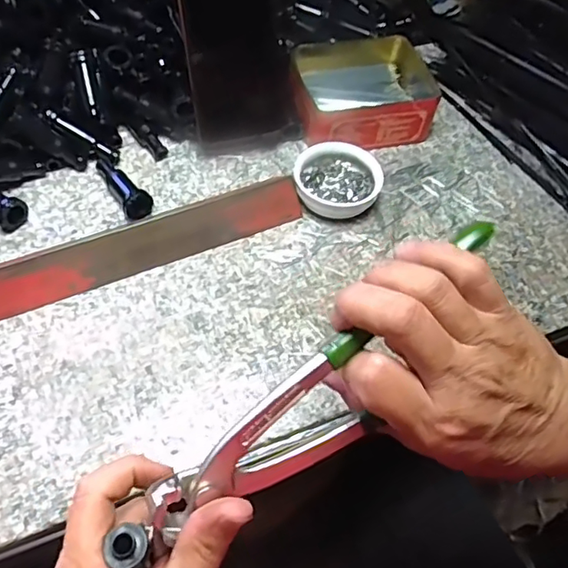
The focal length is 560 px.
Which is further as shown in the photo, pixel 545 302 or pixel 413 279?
pixel 545 302

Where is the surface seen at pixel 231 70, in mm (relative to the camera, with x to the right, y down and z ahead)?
(-44, -178, 467)

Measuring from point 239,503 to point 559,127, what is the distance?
1.501ft

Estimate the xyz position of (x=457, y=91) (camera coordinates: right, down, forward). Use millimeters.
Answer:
(177, -197, 584)

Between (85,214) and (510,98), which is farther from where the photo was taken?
(510,98)

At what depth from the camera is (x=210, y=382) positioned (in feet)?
1.247

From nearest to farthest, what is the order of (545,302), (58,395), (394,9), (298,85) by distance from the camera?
(58,395) < (545,302) < (298,85) < (394,9)

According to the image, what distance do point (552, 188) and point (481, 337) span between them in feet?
1.091

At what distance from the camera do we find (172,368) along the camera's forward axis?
0.383 meters

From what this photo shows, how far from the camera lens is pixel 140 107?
1.638ft

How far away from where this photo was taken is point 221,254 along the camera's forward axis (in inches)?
17.46

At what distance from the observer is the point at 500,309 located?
0.809ft

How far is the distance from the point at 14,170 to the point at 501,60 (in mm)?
461

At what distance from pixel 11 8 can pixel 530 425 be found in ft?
1.557

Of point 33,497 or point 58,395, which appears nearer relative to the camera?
point 33,497

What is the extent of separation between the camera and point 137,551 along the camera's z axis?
0.230 metres

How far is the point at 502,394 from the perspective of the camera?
24.1 centimetres

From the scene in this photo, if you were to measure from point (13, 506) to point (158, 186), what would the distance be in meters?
0.270

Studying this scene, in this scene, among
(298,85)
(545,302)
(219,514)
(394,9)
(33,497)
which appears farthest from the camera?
(394,9)

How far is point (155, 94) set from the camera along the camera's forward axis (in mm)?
499

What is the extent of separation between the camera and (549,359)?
0.263m

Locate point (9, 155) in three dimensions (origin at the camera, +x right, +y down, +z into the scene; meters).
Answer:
(-0.224, -0.105, 0.451)

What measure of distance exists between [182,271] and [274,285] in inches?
2.83
